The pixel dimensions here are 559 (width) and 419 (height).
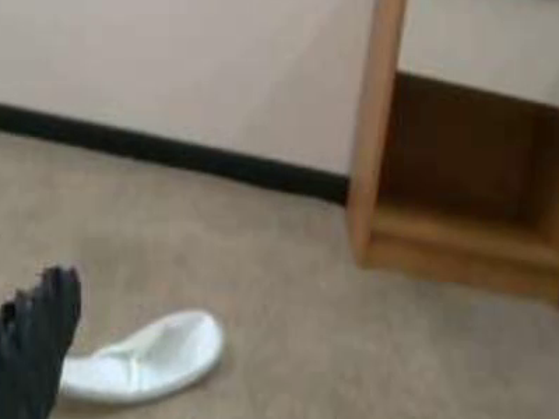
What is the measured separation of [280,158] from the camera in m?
1.532

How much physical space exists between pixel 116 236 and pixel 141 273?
0.394 feet

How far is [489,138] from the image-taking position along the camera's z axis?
1492 mm

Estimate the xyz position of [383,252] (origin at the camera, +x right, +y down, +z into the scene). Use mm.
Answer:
(192, 60, 1245)

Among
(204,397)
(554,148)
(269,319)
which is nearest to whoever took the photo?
(204,397)

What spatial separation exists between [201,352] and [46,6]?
0.869 metres

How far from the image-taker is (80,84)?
150.9 cm

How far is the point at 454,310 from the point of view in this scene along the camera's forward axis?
114.3 centimetres

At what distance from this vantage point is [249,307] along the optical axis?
1.026m

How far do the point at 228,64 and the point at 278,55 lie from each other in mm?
109

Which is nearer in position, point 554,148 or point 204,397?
point 204,397

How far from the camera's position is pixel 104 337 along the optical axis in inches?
34.83

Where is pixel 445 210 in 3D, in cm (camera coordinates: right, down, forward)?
(33.9, 0.3, 138.5)

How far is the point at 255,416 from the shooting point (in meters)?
0.791

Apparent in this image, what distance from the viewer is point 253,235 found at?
1.283 metres

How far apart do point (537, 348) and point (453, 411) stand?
0.281 metres

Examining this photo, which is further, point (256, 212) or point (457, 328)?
point (256, 212)

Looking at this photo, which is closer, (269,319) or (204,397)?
(204,397)

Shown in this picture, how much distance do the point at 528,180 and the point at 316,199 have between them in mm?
461

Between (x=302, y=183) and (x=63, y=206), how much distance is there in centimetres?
53.1

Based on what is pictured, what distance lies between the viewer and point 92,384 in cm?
73.7

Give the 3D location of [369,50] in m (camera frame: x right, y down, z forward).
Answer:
(0.188, -0.243, 1.430)

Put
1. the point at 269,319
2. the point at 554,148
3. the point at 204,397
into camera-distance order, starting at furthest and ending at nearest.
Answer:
the point at 554,148
the point at 269,319
the point at 204,397
